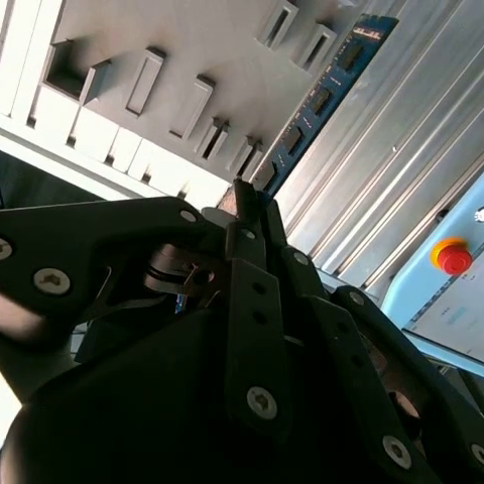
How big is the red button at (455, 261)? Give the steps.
True size ≈ 2.9 cm
Opposite edges: (455, 245), (455, 274)
Size in the image = 274 - 245 = 29 px
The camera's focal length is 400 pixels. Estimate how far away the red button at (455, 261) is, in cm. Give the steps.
Depth = focal length × true size / size in the image = 400 × 2.9 / 29 = 40.0 cm
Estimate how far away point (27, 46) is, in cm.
34.2
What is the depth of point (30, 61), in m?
0.348
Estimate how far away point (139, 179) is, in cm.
40.3
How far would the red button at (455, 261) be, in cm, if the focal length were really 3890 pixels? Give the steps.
Depth = focal length × true size / size in the image = 3890 × 2.9 / 29 = 389.0 cm
